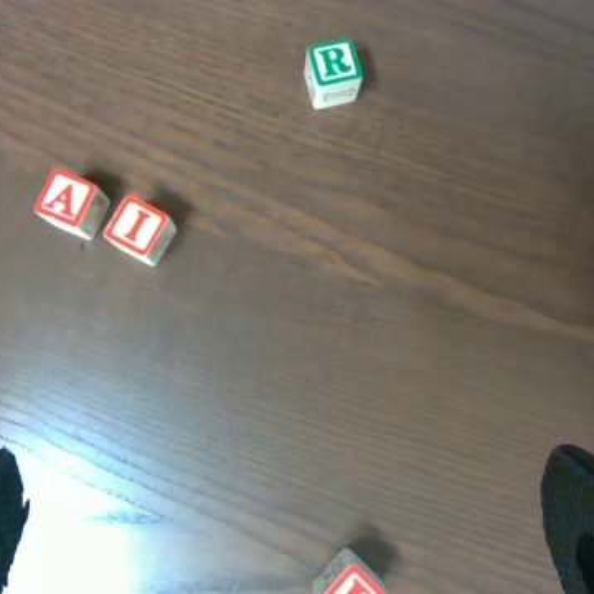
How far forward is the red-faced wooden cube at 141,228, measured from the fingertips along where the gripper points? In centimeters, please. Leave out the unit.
23.7
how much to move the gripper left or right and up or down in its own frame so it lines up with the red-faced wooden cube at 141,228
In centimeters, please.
left: 8.2; down: 2.6
